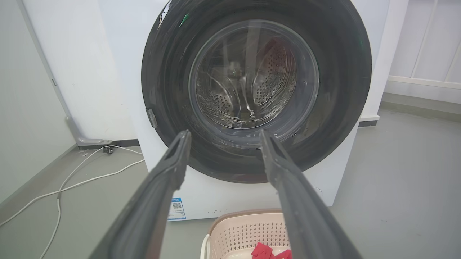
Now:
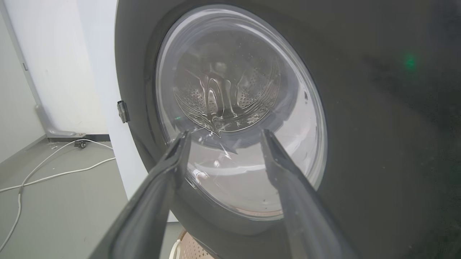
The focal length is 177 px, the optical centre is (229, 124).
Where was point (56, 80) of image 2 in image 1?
[82, 92]
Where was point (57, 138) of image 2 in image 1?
[87, 146]
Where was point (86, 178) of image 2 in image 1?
[116, 182]
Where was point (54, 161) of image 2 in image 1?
[85, 167]
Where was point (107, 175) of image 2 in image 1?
[135, 177]
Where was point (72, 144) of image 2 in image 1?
[101, 150]
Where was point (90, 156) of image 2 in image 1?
[117, 161]
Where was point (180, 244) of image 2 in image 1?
[209, 238]
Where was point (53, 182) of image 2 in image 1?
[87, 186]
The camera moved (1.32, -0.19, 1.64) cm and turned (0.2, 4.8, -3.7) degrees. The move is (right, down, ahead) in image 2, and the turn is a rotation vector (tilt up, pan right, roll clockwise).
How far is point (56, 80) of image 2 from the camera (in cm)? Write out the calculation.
Match in image 1: (82, 92)
Lens distortion: too large to triangulate
Depth ≈ 91.1 cm
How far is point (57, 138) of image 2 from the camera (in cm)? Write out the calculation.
Match in image 1: (87, 146)
Lens distortion: too large to triangulate
Depth ≈ 104.4 cm
